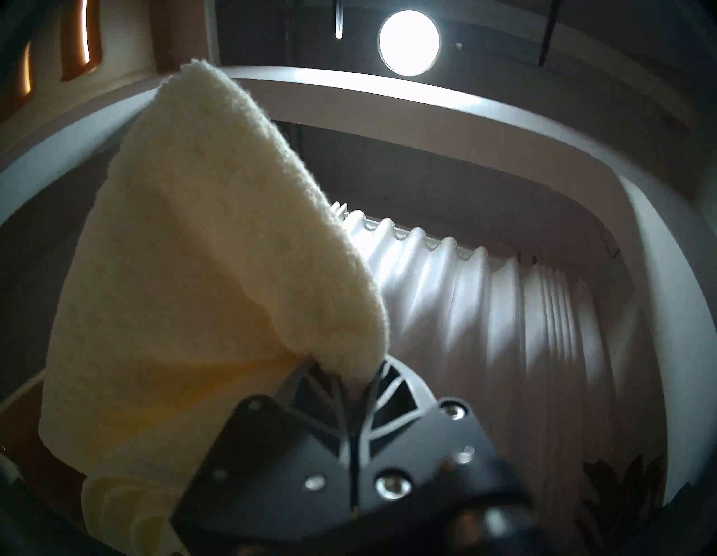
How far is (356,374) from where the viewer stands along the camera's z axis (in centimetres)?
9.5

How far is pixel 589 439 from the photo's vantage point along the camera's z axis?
39.34 inches

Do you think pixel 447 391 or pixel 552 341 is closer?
pixel 447 391

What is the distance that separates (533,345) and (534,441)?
518 millimetres

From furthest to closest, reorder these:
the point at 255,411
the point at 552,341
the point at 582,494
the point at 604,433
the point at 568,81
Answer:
the point at 568,81 → the point at 552,341 → the point at 604,433 → the point at 582,494 → the point at 255,411

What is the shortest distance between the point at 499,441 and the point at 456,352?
0.445m

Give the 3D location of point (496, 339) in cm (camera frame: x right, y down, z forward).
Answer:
(75.9, 34.2, 139.8)

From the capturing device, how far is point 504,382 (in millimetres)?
1216

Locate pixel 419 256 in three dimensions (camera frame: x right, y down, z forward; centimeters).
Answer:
(43.9, -12.9, 182.3)

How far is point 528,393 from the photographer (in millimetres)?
1173

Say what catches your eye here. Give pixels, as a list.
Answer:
- towel (213, 292)

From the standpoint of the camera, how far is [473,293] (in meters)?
1.600

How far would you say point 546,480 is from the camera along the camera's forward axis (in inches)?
34.89

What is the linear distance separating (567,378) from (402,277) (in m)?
1.038

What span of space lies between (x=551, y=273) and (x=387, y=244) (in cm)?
113.5

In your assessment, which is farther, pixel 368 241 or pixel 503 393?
pixel 368 241

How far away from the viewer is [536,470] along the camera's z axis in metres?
0.920

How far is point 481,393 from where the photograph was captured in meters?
1.178
